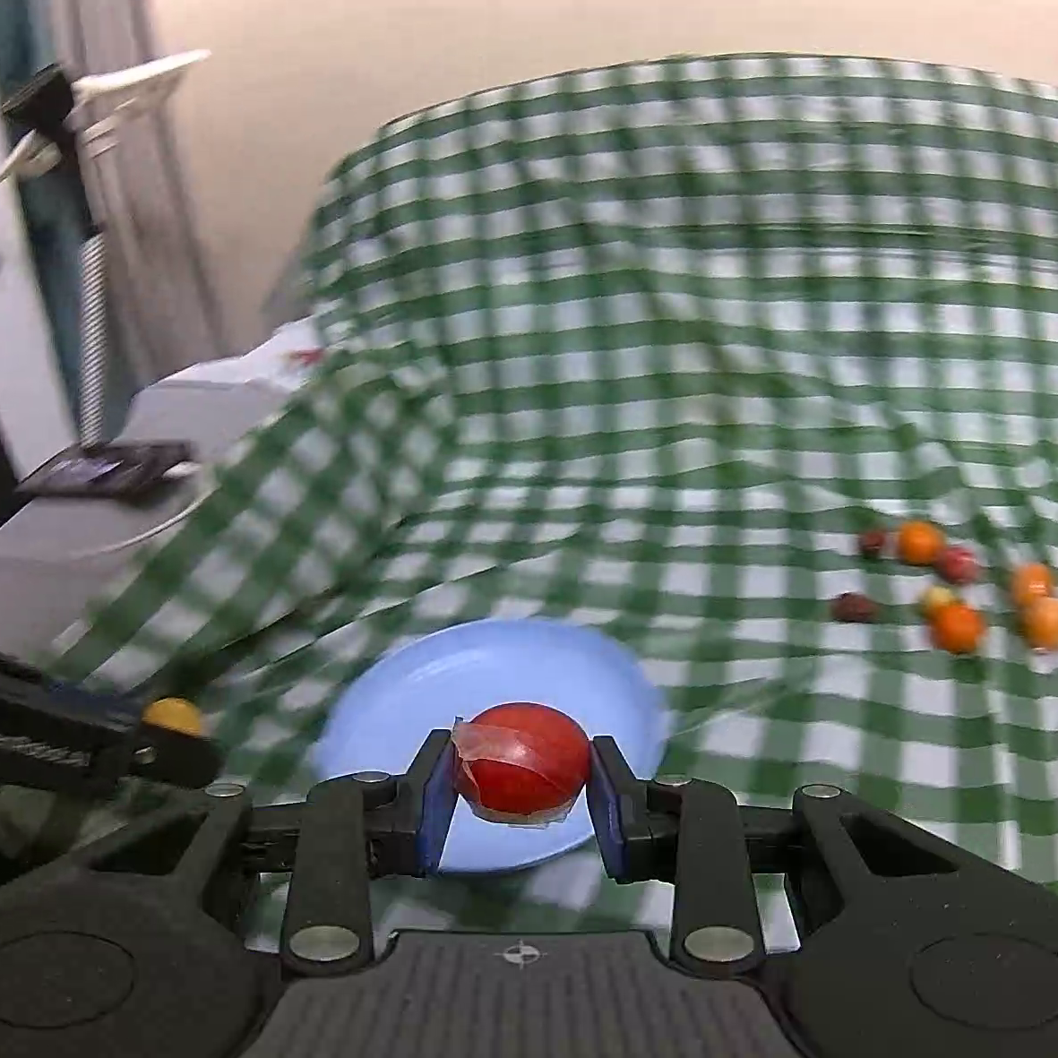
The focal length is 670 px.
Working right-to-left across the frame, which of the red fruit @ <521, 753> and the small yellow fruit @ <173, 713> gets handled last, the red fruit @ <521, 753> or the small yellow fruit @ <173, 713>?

The small yellow fruit.

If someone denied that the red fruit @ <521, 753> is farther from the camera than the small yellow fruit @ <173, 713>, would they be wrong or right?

Right.

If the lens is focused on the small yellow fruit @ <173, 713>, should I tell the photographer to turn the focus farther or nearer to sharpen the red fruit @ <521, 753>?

Nearer.

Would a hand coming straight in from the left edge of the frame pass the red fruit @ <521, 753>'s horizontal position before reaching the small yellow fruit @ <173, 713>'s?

No.

